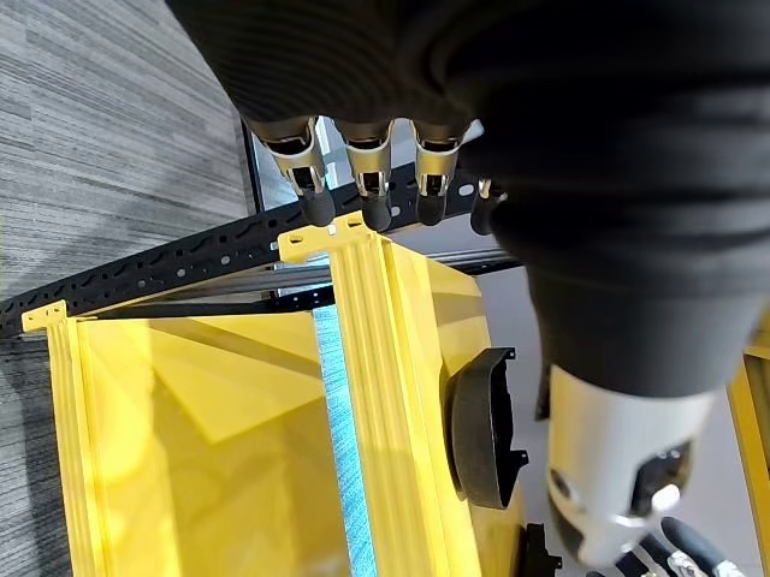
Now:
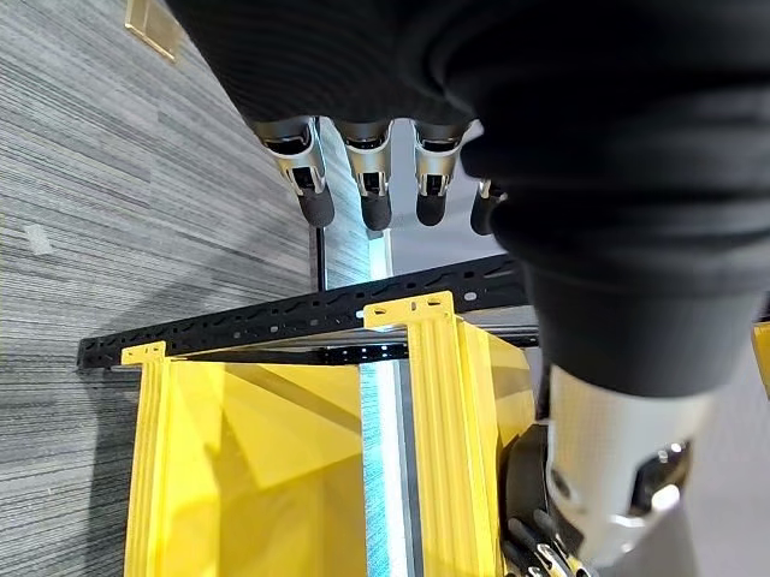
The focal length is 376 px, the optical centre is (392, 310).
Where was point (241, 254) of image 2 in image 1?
[159, 199]
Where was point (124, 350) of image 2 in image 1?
[24, 315]
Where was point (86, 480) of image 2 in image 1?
[17, 457]
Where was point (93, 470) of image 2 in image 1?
[24, 446]
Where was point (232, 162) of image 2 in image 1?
[132, 89]
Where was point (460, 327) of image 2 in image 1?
[386, 249]
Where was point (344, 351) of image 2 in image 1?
[295, 298]
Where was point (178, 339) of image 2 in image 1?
[78, 296]
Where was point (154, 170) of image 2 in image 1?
[32, 103]
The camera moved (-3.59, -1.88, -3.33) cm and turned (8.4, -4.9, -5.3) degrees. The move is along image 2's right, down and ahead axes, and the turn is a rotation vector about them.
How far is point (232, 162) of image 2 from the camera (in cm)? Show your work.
Same point in image 1: (132, 89)
Lens distortion: small
Corrected for the turn = (132, 89) rotated by (-8.4, 4.9, 5.3) degrees = (209, 148)
Shift in x = 209 - 232 = -23 px
Pixels from centre = 209 - 392 = -183 px
Depth = (focal length * move right - pixels from centre * move ahead) / shift = (376 * (-3.59) - (-183) * (-3.33)) / (-23) = (-1349.84 - 609.39) / (-23) = -1959.23 / (-23) = 85.2 cm
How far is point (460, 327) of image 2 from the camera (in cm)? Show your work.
Same point in image 1: (386, 249)
Lens distortion: small
Corrected for the turn = (386, 249) rotated by (-8.4, 4.9, 5.3) degrees = (421, 306)
Shift in x = 421 - 460 = -39 px
Pixels from centre = 421 - 392 = 29 px
Depth = (focal length * move right - pixels from centre * move ahead) / shift = (376 * (-3.59) - 29 * (-3.33)) / (-39) = (-1349.84 - (-96.57)) / (-39) = -1253.27 / (-39) = 32.1 cm
